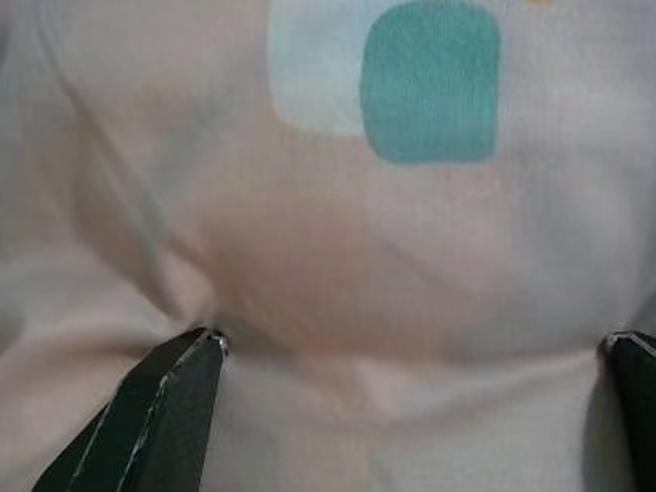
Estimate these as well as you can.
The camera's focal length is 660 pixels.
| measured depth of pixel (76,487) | 0.073 m |
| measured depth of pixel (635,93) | 0.093 m |
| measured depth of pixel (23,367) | 0.108 m |
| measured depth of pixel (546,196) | 0.095 m |
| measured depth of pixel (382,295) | 0.099 m |
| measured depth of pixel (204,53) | 0.109 m |
